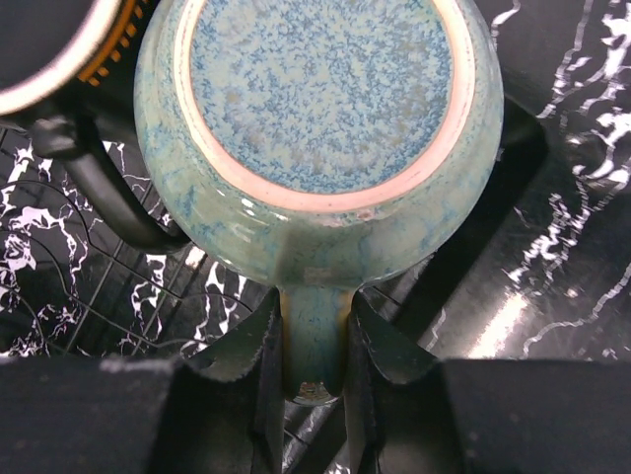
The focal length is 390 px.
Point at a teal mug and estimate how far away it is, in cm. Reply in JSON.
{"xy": [318, 135], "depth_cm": 8.6}
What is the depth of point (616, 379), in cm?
3.3
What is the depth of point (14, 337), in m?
0.269
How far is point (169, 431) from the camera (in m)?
0.041
